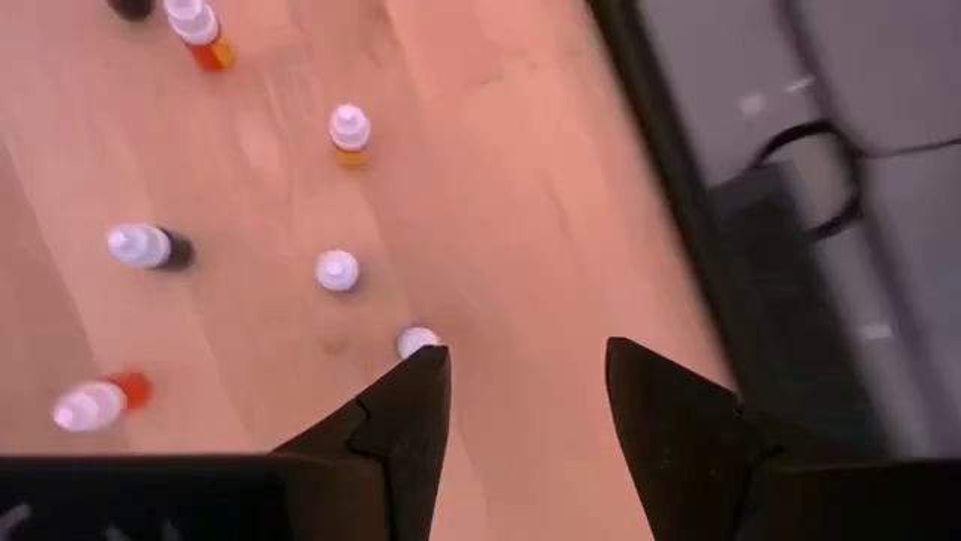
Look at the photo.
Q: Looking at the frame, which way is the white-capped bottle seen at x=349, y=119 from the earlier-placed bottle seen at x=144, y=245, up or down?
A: Up.
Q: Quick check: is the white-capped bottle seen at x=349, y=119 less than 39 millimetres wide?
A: Yes.
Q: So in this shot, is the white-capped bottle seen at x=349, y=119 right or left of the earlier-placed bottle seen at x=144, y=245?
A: Right.
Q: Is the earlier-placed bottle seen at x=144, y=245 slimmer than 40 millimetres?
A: Yes.
